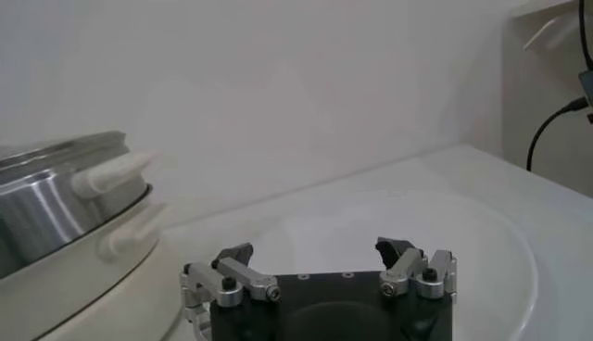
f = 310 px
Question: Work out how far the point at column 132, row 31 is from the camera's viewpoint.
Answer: 565 mm

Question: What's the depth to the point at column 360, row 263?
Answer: 343 mm

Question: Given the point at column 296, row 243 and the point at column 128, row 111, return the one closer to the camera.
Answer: the point at column 296, row 243

